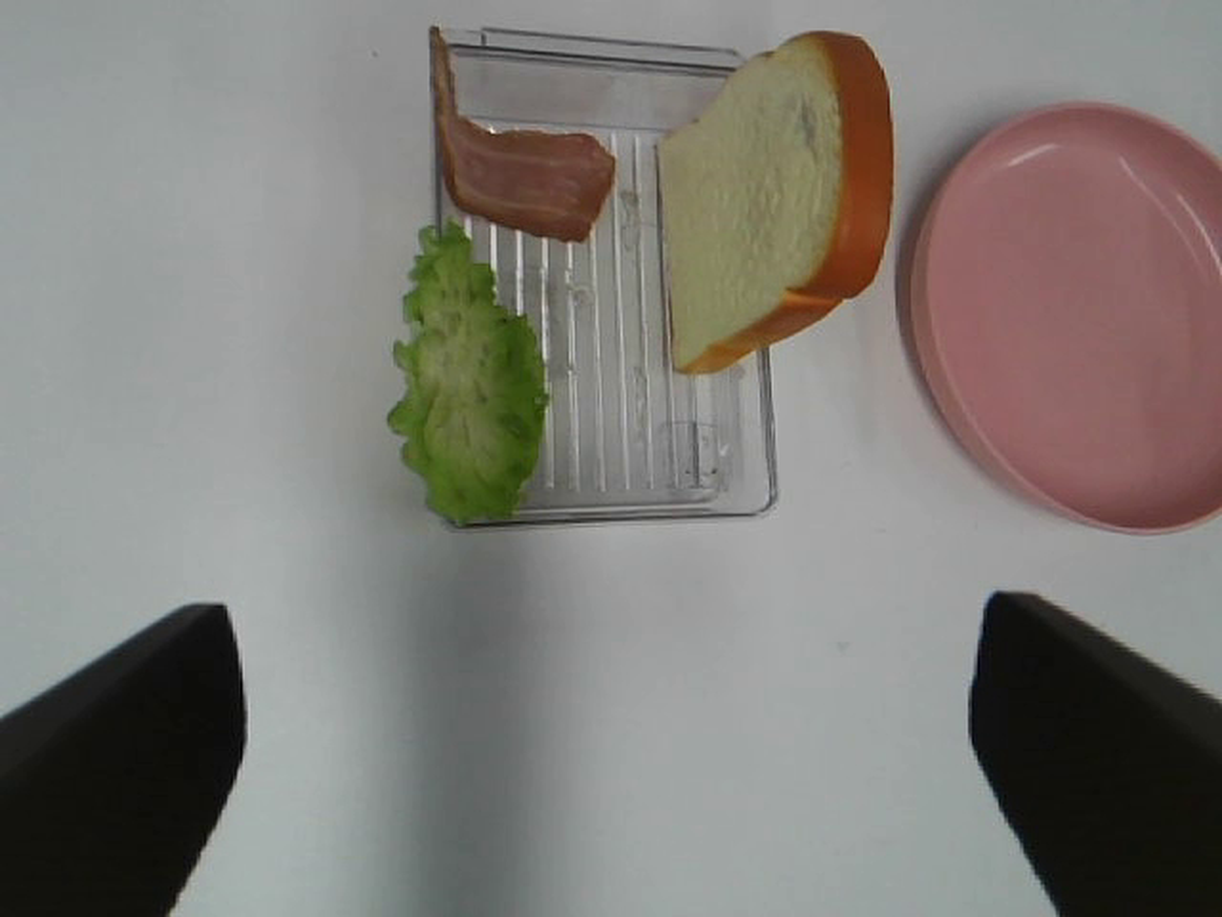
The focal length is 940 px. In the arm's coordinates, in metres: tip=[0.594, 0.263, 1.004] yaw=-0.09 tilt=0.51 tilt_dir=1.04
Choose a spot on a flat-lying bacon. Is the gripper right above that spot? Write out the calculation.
Flat-lying bacon: pixel (541, 182)
Going straight down, the gripper lands at: (436, 554)
Error right in the image ≈ 0.040 m
Error up in the image ≈ 0.162 m
Image right, in the arm's axes = (cos(yaw), sin(yaw)) = (cos(-0.09), sin(-0.09)) = (0.996, -0.090)
Image up, in the arm's axes = (-sin(yaw), cos(yaw)) = (0.090, 0.996)
Move = error right × image right + error up × image up = 0.040 × (0.996, -0.090) + 0.162 × (0.090, 0.996) = (0.054, 0.158) m
Goal = tip + move = (0.594, 0.263) + (0.054, 0.158) = (0.648, 0.421) m
Length of the move = √(0.054² + 0.158²) = 0.167 m
Lined up (within 0.02 m)? 0.167 ≥ 0.02, so no
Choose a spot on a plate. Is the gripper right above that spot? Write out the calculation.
Plate: pixel (1066, 266)
Going straight down, the gripper lands at: (436, 554)
Error right in the image ≈ 0.303 m
Error up in the image ≈ 0.144 m
Image right, in the arm's axes = (cos(yaw), sin(yaw)) = (cos(-0.09), sin(-0.09)) = (0.996, -0.090)
Image up, in the arm's axes = (-sin(yaw), cos(yaw)) = (0.090, 0.996)
Move = error right × image right + error up × image up = 0.303 × (0.996, -0.090) + 0.144 × (0.090, 0.996) = (0.315, 0.116) m
Goal = tip + move = (0.594, 0.263) + (0.315, 0.116) = (0.909, 0.379) m
Length of the move = √(0.315² + 0.116²) = 0.336 m
Lined up (within 0.02 m)? 0.336 ≥ 0.02, so no
